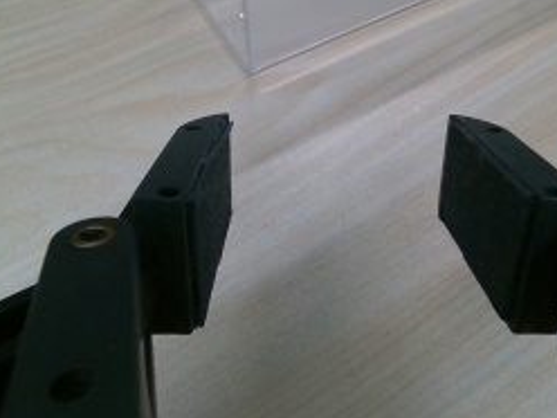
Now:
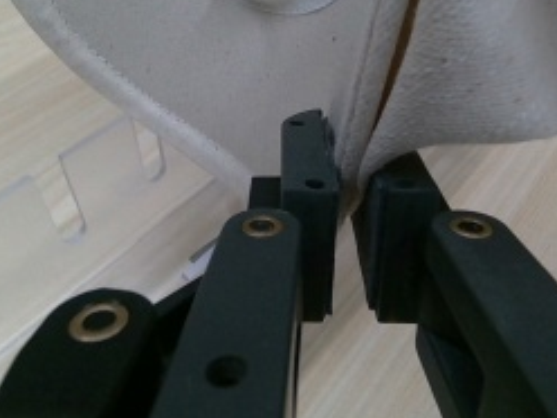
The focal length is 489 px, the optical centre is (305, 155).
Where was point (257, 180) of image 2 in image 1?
on the gripper
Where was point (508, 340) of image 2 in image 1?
on the gripper
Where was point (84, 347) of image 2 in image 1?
on the gripper
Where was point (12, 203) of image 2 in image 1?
out of view
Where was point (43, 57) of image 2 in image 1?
out of view
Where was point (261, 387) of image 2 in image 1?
on the gripper
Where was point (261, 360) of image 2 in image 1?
on the gripper
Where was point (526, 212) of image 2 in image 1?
out of view
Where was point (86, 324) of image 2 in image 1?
on the gripper
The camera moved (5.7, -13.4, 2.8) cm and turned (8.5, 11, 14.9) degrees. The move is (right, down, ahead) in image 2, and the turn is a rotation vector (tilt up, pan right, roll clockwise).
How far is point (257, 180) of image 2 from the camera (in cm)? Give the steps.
In image 1: it moves with the camera, so can't triangulate
Depth by eye ~ 10.2 cm
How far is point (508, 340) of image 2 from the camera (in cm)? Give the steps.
In image 1: it moves with the camera, so can't triangulate
Depth by eye ~ 5.5 cm
